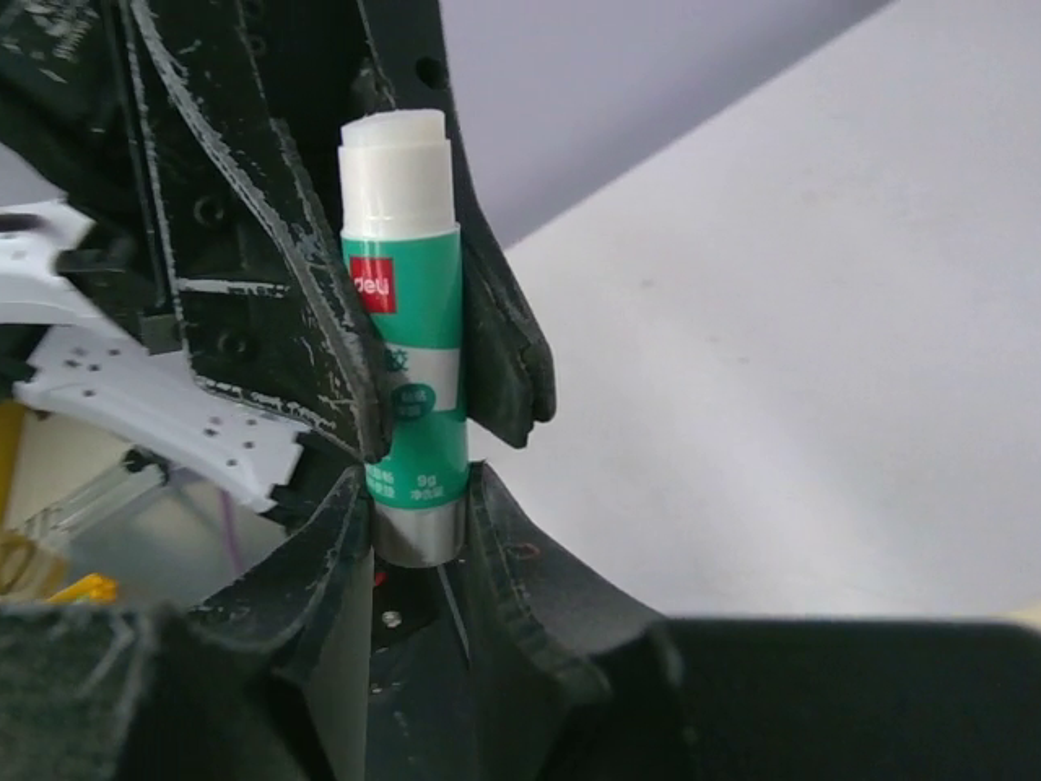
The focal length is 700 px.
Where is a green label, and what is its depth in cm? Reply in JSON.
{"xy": [402, 326], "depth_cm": 11.4}
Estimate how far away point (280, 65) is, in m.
0.160
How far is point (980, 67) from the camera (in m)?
0.617
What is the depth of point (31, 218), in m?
0.354
